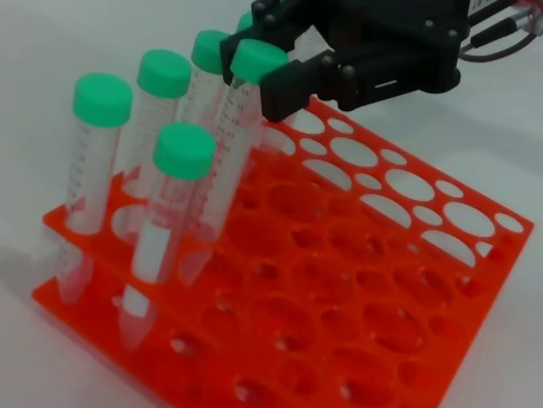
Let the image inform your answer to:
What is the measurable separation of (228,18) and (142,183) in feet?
1.11

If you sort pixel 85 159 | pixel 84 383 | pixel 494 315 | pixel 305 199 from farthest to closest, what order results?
pixel 494 315 > pixel 305 199 > pixel 84 383 > pixel 85 159

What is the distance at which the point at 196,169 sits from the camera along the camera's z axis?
23.9 centimetres

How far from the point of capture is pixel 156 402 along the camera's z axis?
296 millimetres

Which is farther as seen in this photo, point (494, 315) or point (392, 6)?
point (494, 315)

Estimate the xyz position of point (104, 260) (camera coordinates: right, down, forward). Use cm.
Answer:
(-6.5, 2.2, 27.5)

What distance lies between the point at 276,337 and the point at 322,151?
0.15m

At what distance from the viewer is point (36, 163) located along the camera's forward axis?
1.271 ft

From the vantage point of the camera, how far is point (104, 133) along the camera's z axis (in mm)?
253

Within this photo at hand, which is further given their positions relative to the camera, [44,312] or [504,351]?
[504,351]

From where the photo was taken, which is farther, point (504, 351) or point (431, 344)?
point (504, 351)

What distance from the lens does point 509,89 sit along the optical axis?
67.5 cm

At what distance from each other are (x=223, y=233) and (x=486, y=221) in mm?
219

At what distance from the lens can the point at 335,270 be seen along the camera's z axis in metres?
0.32

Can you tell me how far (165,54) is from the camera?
0.923 feet

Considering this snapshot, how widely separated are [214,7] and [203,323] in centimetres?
40.9

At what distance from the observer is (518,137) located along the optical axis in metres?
0.60

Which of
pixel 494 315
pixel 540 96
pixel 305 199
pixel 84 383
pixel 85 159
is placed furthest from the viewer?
pixel 540 96

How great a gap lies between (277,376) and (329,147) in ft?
0.57

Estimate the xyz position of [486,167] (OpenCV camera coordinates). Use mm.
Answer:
(159, -27, 545)

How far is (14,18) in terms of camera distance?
0.50 meters

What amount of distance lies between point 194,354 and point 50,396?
0.205 feet

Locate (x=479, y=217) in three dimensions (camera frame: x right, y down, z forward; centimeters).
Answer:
(13.2, 0.8, 46.7)
